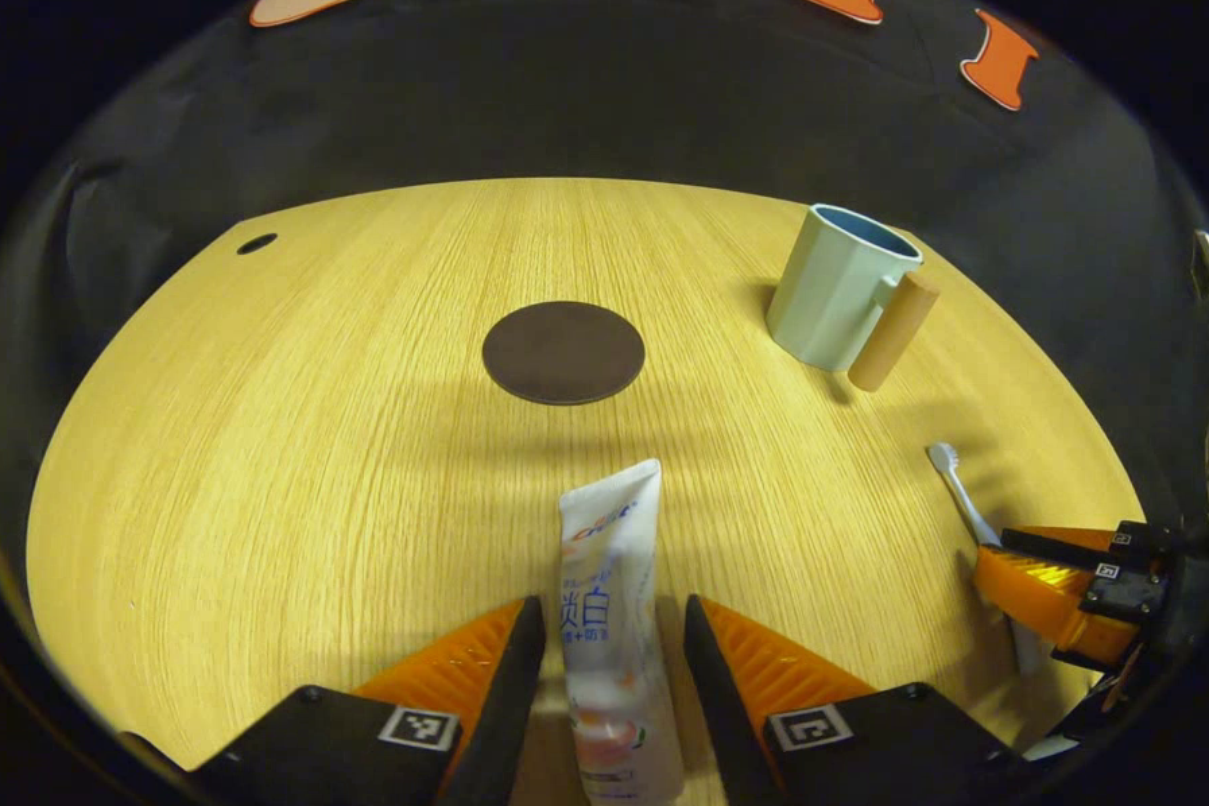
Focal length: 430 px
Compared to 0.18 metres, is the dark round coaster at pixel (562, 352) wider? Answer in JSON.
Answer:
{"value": false}
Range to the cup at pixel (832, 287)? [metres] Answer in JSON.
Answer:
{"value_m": 0.197}
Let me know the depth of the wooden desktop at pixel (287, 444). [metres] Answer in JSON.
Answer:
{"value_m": 0.165}
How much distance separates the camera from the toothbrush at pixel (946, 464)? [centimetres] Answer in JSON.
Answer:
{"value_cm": 19.2}
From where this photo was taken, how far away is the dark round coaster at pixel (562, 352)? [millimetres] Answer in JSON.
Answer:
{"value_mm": 220}
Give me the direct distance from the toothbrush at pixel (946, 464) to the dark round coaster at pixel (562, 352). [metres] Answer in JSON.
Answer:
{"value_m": 0.229}
